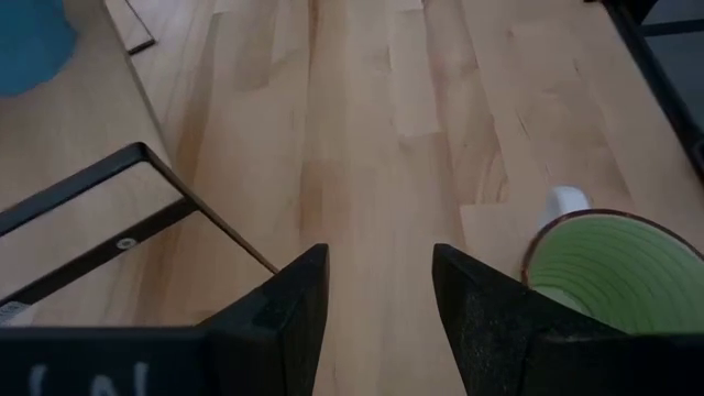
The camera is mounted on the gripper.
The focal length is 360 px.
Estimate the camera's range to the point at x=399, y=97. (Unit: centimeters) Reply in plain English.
The camera is 37.1 centimeters from the point at x=399, y=97.
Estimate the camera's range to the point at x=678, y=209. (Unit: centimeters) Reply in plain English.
The camera is 28.1 centimeters from the point at x=678, y=209.
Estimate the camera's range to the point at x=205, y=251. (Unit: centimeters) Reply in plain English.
The camera is 31.1 centimeters from the point at x=205, y=251.
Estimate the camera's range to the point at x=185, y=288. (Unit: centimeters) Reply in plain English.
The camera is 29.7 centimeters from the point at x=185, y=288.
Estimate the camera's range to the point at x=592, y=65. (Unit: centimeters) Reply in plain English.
The camera is 36.1 centimeters from the point at x=592, y=65.
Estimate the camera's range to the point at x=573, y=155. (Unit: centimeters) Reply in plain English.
The camera is 31.5 centimeters from the point at x=573, y=155.
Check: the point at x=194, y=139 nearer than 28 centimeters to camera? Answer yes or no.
No
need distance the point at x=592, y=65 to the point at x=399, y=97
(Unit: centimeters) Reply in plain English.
That's roughly 19.9 centimeters.
